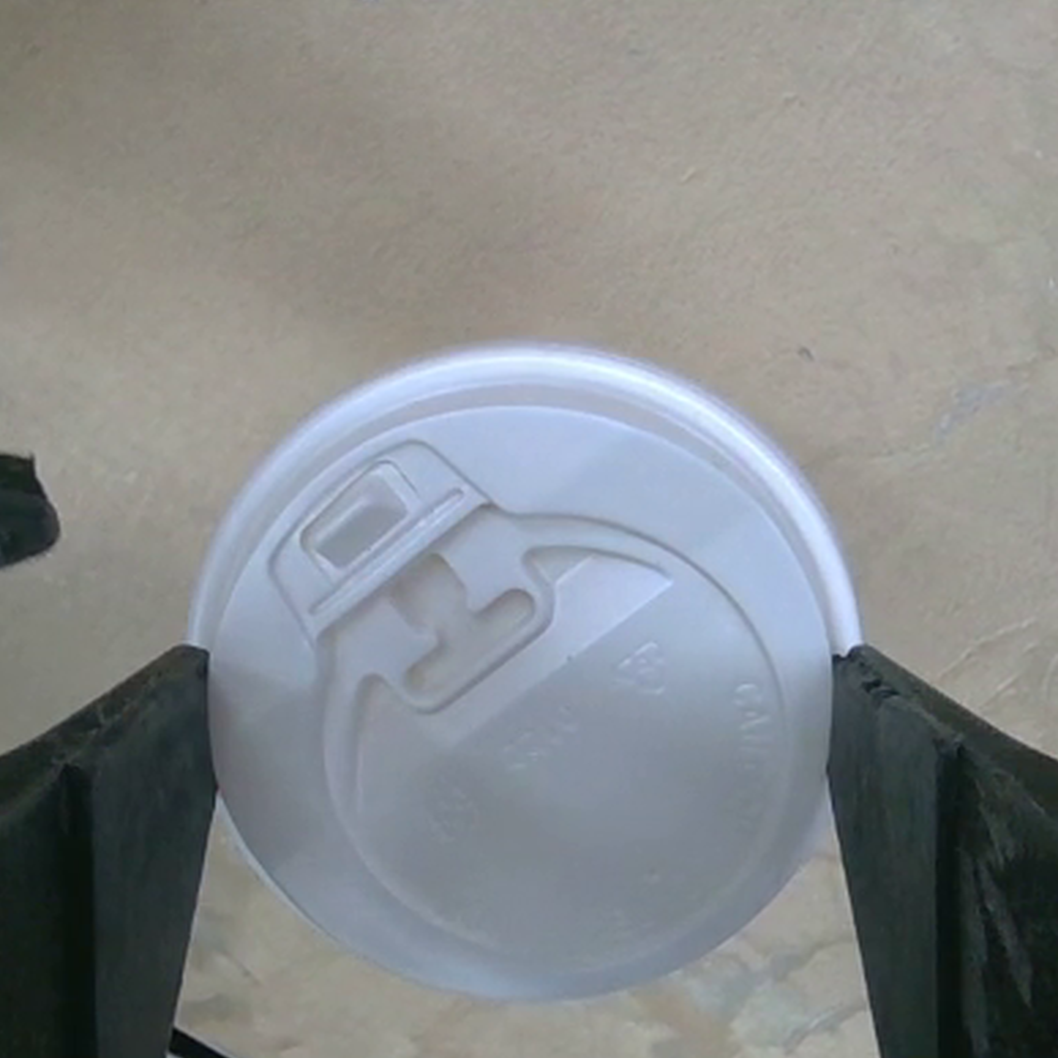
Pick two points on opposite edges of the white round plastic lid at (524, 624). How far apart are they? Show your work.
Physical size ≈ 8.2 cm
Edges: (456, 988), (577, 350)
Size in the image = √((577 − 456)² + (988 − 350)²) = 649 px
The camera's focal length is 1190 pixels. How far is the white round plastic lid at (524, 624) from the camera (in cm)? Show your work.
Distance = focal length × physical size / size in the image = 1190 × 8.2 / 649 = 15.0 cm
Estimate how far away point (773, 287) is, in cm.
25.1
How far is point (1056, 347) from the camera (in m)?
0.250
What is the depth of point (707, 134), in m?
0.245
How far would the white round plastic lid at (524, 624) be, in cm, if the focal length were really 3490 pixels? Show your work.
Distance = focal length × physical size / size in the image = 3490 × 8.2 / 649 = 44.1 cm
